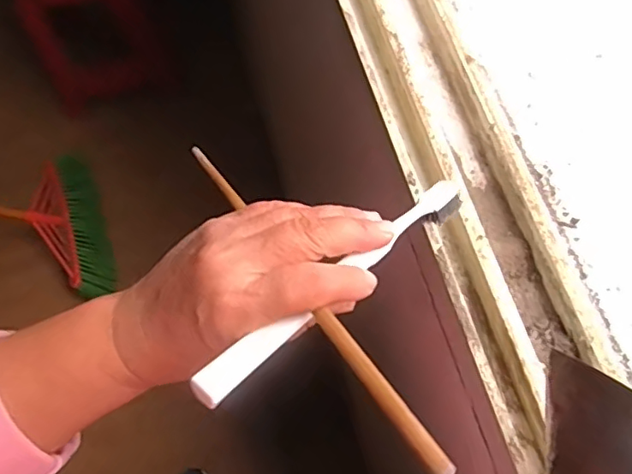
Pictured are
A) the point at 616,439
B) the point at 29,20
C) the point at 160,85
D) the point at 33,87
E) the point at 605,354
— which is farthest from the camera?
the point at 160,85

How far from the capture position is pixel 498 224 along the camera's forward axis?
379mm

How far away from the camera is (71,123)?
4.639ft

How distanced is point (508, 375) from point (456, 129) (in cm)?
17.5

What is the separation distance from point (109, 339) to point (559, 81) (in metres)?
0.35

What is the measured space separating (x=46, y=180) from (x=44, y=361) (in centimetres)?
113.1

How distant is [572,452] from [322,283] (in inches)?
6.27

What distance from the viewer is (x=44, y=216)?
4.106 ft

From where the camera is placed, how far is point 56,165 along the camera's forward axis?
4.179ft

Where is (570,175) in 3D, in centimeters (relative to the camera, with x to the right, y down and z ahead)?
(17.3, -4.2, 38.2)

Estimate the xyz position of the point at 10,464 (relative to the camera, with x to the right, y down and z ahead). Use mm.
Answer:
(-150, 112, 276)

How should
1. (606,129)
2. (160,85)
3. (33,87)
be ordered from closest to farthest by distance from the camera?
(606,129) → (33,87) → (160,85)

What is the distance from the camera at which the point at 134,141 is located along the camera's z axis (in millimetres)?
1524

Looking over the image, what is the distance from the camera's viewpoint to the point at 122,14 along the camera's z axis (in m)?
1.35

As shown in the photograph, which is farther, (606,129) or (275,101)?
(275,101)

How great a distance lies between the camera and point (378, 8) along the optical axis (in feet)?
1.37

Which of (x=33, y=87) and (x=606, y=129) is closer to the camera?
(x=606, y=129)

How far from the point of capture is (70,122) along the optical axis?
4.632 ft

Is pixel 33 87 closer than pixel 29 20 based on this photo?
No

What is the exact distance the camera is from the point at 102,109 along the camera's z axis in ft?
4.72

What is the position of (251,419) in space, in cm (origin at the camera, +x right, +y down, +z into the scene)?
(-13.6, 38.6, 118.5)

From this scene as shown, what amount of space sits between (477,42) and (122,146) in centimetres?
126.7

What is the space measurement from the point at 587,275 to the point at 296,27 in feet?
4.07
